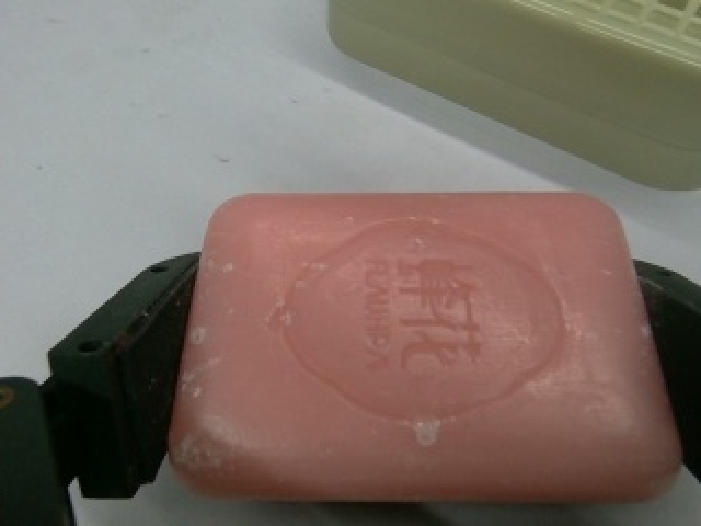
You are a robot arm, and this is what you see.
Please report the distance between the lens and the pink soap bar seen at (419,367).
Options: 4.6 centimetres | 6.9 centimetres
6.9 centimetres
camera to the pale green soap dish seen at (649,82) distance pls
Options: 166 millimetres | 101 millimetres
101 millimetres
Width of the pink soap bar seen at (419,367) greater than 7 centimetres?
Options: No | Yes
No
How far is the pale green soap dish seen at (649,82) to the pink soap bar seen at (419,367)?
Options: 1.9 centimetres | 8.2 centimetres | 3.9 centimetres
8.2 centimetres
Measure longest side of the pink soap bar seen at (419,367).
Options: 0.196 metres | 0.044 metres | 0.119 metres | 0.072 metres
0.072 metres
